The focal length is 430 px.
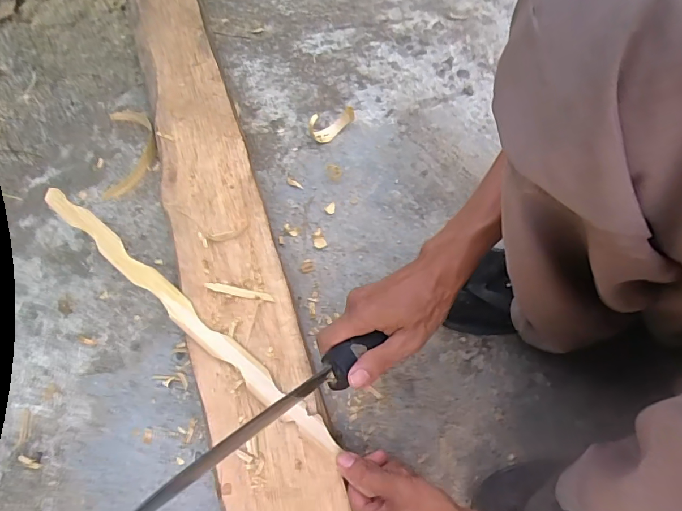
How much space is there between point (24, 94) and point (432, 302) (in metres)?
0.723

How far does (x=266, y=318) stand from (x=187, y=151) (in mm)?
259

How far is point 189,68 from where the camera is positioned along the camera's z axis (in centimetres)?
62.9

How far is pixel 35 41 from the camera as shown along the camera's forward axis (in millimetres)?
728

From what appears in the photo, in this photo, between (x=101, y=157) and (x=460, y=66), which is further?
(x=460, y=66)

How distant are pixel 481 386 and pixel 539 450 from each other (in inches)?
3.34

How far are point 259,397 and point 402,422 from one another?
161 millimetres

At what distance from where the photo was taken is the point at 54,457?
1.523 ft

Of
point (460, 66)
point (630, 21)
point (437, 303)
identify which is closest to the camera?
point (630, 21)

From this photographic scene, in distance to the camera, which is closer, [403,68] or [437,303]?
[437,303]

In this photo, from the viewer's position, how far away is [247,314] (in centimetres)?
47.8

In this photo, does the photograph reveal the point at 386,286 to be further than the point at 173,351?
No

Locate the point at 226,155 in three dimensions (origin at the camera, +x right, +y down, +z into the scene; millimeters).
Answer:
(-151, -132, 565)

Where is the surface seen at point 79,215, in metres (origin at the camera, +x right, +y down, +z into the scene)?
(-0.322, -0.049, 0.526)

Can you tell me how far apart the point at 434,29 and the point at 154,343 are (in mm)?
671

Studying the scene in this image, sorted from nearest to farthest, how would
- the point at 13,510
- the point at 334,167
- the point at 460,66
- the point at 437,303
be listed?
the point at 437,303, the point at 13,510, the point at 334,167, the point at 460,66

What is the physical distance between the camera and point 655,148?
0.470 feet

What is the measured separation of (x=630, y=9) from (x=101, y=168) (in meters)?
0.664

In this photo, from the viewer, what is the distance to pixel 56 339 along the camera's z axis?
519mm

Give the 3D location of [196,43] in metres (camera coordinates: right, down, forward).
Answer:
(-0.217, -0.318, 0.642)

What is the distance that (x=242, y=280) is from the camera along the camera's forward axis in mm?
498

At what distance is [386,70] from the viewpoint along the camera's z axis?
0.700 metres

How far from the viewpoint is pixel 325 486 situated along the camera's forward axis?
405 mm
